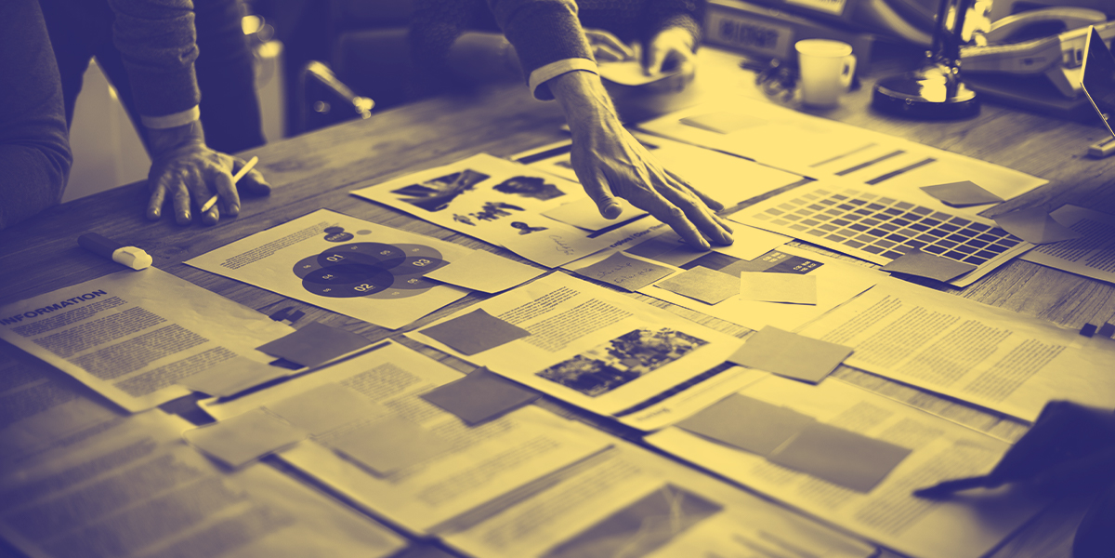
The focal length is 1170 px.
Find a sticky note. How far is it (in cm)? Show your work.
Pixel: (840, 457)
Endpoints: (775, 450), (899, 462)
Size in pixels = √((899 − 775)² + (462 − 450)²) = 125 px
Real size ≈ 8.7 cm
Distance from the camera = focal length × real size / size in pixels = 1170 × 8.7 / 125 = 81.4 cm
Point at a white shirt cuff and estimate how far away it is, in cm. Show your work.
Pixel: (554, 73)
Endpoints: (531, 87), (589, 59)
Size in pixels = √((589 − 531)² + (87 − 59)²) = 64 px
Real size ≈ 6.7 cm
Distance from the camera = focal length × real size / size in pixels = 1170 × 6.7 / 64 = 122.5 cm
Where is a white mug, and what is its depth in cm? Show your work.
Pixel: (824, 71)
Endpoints: (823, 107), (825, 39)
Size in pixels = √((825 − 823)² + (107 − 39)²) = 68 px
Real size ≈ 8.7 cm
Distance from the camera = focal length × real size / size in pixels = 1170 × 8.7 / 68 = 149.7 cm
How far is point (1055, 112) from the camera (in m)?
1.485
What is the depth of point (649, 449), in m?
0.824
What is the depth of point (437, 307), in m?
0.995
